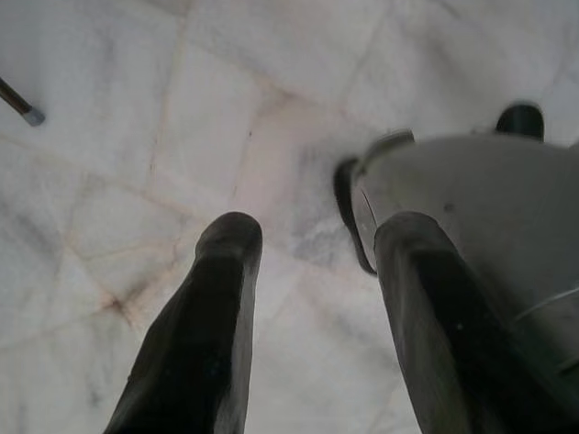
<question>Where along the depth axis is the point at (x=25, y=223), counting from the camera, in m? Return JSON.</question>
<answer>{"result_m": 0.624}</answer>
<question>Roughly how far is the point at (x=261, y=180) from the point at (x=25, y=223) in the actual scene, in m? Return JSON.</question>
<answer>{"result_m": 0.413}</answer>
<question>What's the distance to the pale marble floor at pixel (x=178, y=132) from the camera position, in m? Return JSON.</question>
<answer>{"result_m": 0.573}</answer>
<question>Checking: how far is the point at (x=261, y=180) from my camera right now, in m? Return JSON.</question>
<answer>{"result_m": 0.584}</answer>
